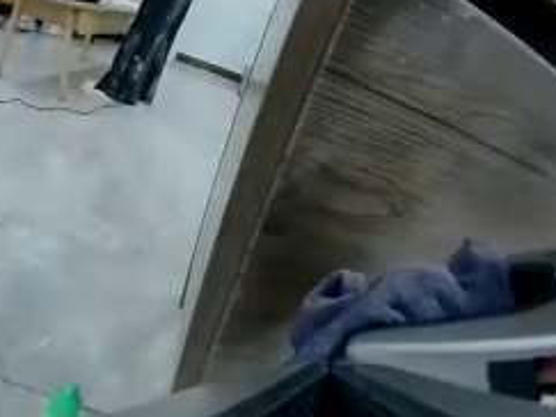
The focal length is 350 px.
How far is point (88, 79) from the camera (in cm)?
173.5
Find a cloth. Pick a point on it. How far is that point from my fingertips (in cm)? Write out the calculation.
Where the fingertips would meet: at (343, 358), depth ≈ 11.0 cm
Cloth: at (474, 282), depth ≈ 14.4 cm
Ahead = object depth - fingertip depth = 14.4 - 11.0 = 3.4 cm
Right of the fingertips ≈ 6.1 cm
Down from the fingertips ≈ -1.6 cm
Distance = sqrt(ahead^2 + right^2 + down^2) = sqrt(3.4^2 + 6.1^2 + (-1.6)^2) = 7.2 cm
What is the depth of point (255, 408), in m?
0.07
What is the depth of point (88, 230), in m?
0.81
